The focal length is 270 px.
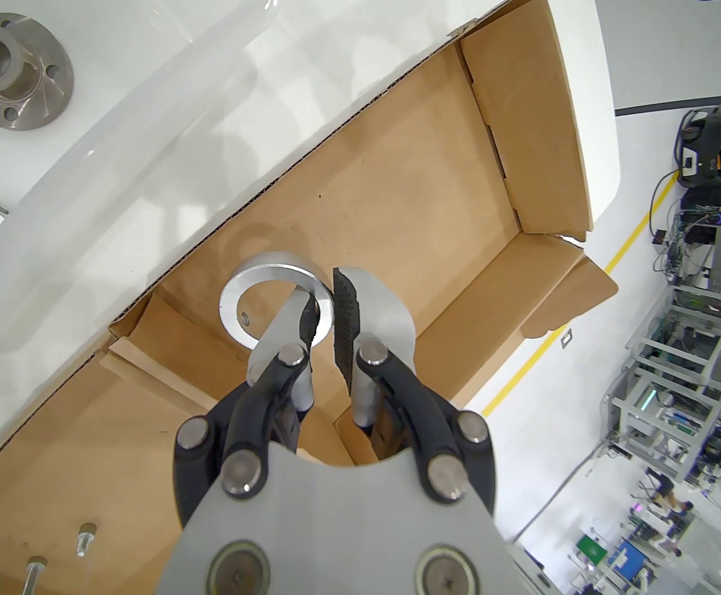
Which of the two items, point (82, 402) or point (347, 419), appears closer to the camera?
point (82, 402)

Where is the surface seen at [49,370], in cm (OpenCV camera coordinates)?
(-19.6, 4.7, 15.4)

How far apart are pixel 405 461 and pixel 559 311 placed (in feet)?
1.31

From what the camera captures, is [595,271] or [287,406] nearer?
[287,406]

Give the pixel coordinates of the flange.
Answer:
(26, 83)

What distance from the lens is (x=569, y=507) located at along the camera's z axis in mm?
3168

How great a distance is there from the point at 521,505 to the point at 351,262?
3.32 m

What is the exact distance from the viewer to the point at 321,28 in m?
0.16

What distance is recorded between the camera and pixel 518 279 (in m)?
0.28

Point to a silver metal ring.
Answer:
[264, 275]

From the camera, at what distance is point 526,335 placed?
1.567 ft

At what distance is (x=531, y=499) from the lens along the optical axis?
8.363 feet

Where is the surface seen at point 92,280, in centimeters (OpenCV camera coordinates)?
(-16.3, -1.0, 15.2)

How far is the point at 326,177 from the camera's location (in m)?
0.19

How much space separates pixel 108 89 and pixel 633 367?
3.77m

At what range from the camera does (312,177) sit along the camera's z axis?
18.8cm

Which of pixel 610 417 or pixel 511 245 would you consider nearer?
pixel 511 245

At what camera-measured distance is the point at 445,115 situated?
0.726 feet

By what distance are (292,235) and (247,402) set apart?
146 mm
